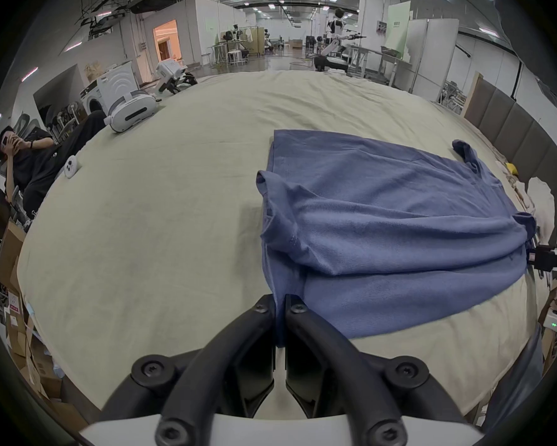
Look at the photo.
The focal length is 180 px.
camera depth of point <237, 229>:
16.9 centimetres
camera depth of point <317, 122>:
29.5 centimetres
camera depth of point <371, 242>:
14.7 centimetres
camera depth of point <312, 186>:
18.5 centimetres
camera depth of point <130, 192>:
20.4 centimetres
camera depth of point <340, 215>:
16.0 centimetres
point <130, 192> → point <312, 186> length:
25.7 centimetres
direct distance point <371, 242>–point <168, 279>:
18.7 centimetres
